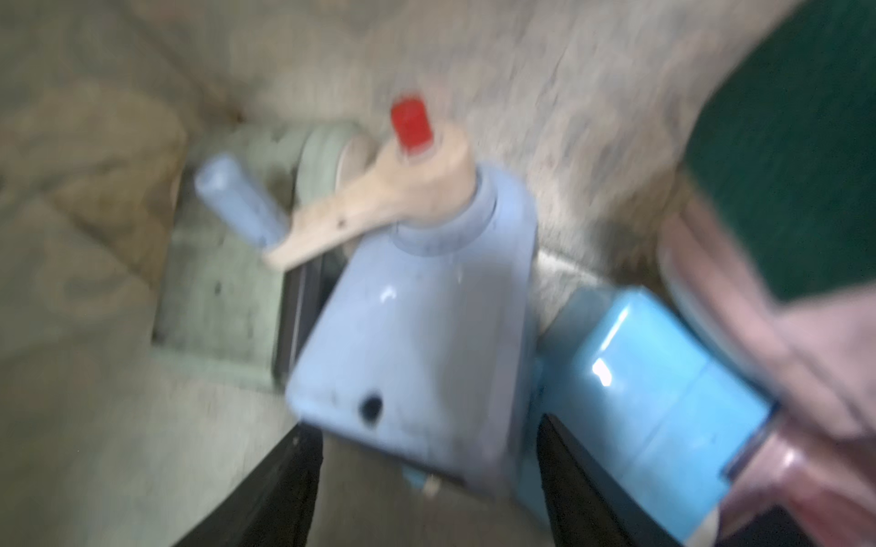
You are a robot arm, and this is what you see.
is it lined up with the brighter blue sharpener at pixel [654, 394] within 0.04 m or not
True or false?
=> False.
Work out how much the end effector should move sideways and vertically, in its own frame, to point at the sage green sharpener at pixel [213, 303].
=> 0.073 m left, then 0.033 m up.
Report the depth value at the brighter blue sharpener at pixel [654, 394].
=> Around 0.088 m.
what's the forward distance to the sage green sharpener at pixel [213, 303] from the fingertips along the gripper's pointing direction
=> Around 0.022 m.
